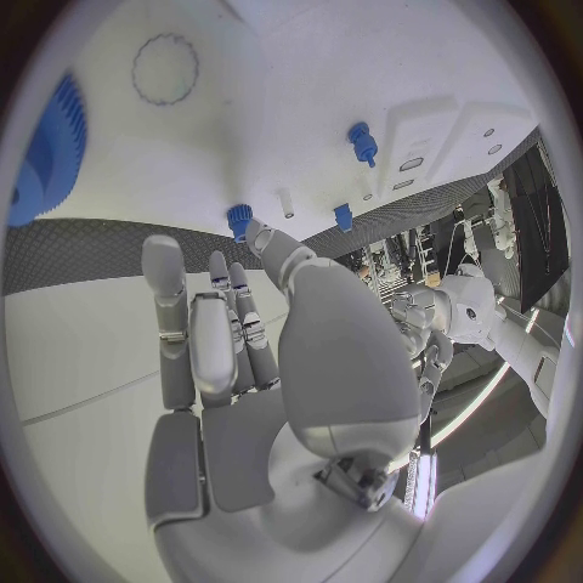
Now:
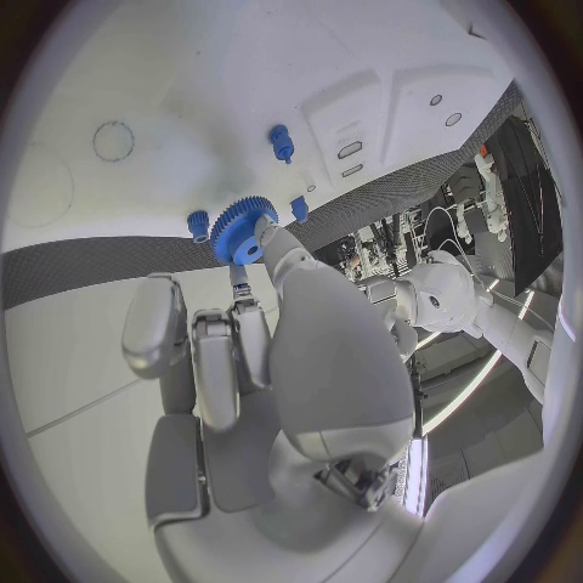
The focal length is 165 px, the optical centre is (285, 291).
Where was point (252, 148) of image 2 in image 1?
[330, 141]
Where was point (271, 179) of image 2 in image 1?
[331, 181]
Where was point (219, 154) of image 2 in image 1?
[294, 138]
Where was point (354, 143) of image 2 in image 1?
[417, 159]
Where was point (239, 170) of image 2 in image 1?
[306, 164]
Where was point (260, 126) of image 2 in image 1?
[345, 119]
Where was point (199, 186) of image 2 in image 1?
[257, 174]
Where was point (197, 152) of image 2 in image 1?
[272, 127]
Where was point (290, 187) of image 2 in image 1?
[343, 193]
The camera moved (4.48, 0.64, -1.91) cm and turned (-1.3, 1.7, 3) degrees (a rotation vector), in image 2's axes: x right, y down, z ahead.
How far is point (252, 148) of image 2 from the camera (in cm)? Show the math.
Match in image 1: (330, 141)
Lens distortion: too large to triangulate
Depth ≈ 10.0 cm
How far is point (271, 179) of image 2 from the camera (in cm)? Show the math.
Match in image 1: (331, 181)
Lens distortion: too large to triangulate
Depth ≈ 14.4 cm
